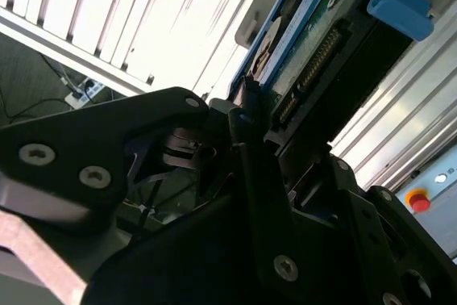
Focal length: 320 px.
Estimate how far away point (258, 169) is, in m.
0.091
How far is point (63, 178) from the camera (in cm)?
6.5
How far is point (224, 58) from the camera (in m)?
0.449
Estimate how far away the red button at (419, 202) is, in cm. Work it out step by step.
Actual size ≈ 3.0 cm
Edge pixels: (414, 194), (425, 210)
Apparent size = √((425 − 414)² + (210 − 194)²) = 19 px
Distance from the camera = focal length × actual size ÷ apparent size = 320 × 3.0 ÷ 19 = 50.5 cm
